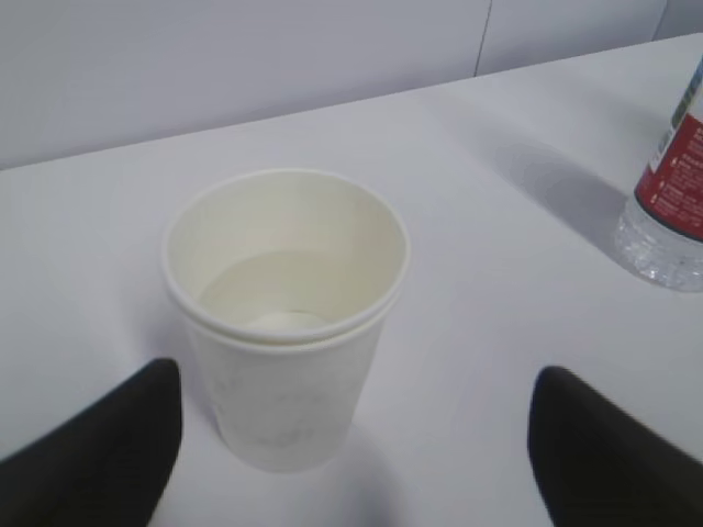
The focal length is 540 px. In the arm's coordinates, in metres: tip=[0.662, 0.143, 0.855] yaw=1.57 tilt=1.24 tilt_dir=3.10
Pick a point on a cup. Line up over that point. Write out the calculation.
Cup: pixel (286, 362)
Where the gripper would land: below the image
Error right in the image: about -0.018 m
Error up in the image: about 0.012 m
Image right, in the arm's axes = (cos(yaw), sin(yaw)) = (cos(1.57), sin(1.57)) = (0.001, 1.000)
Image up, in the arm's axes = (-sin(yaw), cos(yaw)) = (-1.000, 0.001)
Move = error right * image right + error up * image up = -0.018 * (0.001, 1.000) + 0.012 * (-1.000, 0.001) = (-0.012, -0.018) m
New position = tip + move = (0.662, 0.143) + (-0.012, -0.018) = (0.650, 0.125) m
Length of the move = sqrt((-0.012)^2 + (-0.018)^2) = 0.022 m
Lined up before the move (within 0.02 m)? 0.022 >= 0.02, so no
